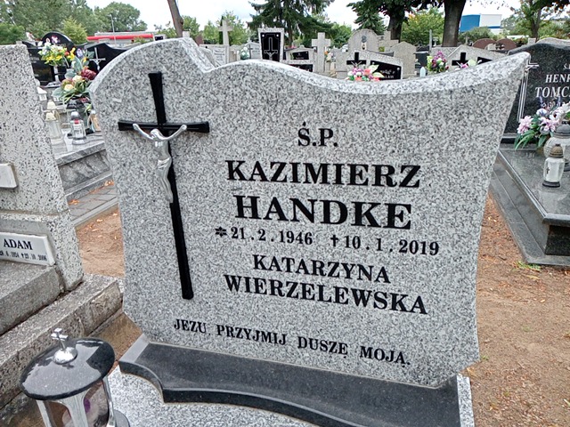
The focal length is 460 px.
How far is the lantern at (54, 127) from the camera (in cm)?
405.0
